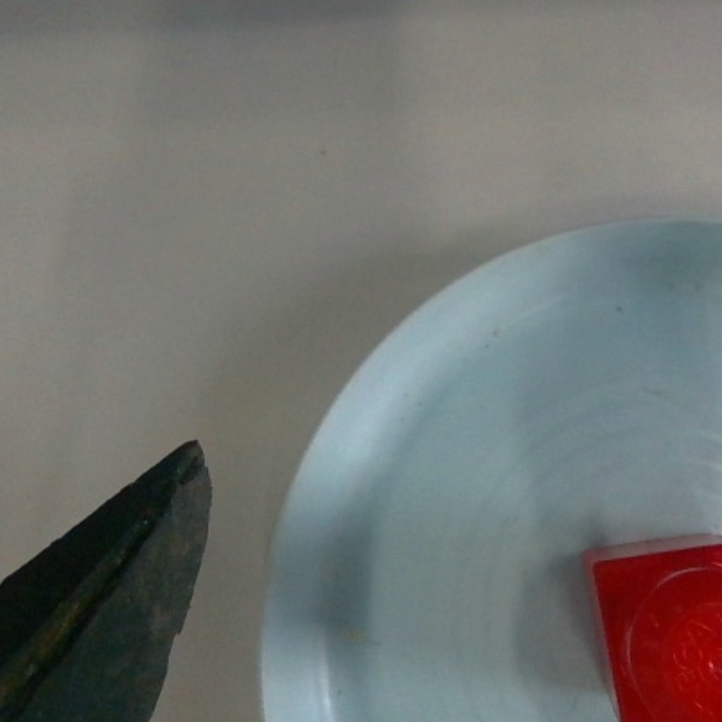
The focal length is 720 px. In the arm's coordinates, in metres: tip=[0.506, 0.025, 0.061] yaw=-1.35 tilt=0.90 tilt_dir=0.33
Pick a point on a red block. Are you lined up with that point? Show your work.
Red block: pixel (703, 649)
Going straight down, the gripper lands at: (518, 508)
Error right in the image ≈ 0.029 m
Error up in the image ≈ -0.025 m
Image right, in the arm's axes = (cos(yaw), sin(yaw)) = (cos(-1.35), sin(-1.35)) = (0.219, -0.976)
Image up, in the arm's axes = (-sin(yaw), cos(yaw)) = (0.976, 0.219)
Move = error right * image right + error up * image up = 0.029 * (0.219, -0.976) + (-0.025) * (0.976, 0.219) = (-0.018, -0.034) m
Goal = tip + move = (0.506, 0.025) + (-0.018, -0.034) = (0.488, -0.009) m
Length of the move = sqrt((-0.018)^2 + (-0.034)^2) = 0.038 m
Lined up (within 0.02 m)? 0.038 >= 0.02, so no
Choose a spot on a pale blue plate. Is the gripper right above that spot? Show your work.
Pale blue plate: pixel (622, 381)
Going straight down, the gripper lands at: (518, 508)
Error right in the image ≈ 0.026 m
Error up in the image ≈ 0.030 m
Image right, in the arm's axes = (cos(yaw), sin(yaw)) = (cos(-1.35), sin(-1.35)) = (0.219, -0.976)
Image up, in the arm's axes = (-sin(yaw), cos(yaw)) = (0.976, 0.219)
Move = error right * image right + error up * image up = 0.026 * (0.219, -0.976) + 0.030 * (0.976, 0.219) = (0.035, -0.019) m
Goal = tip + move = (0.506, 0.025) + (0.035, -0.019) = (0.541, 0.006) m
Length of the move = sqrt(0.035^2 + (-0.019)^2) = 0.040 m
Lined up (within 0.02 m)? 0.040 >= 0.02, so no
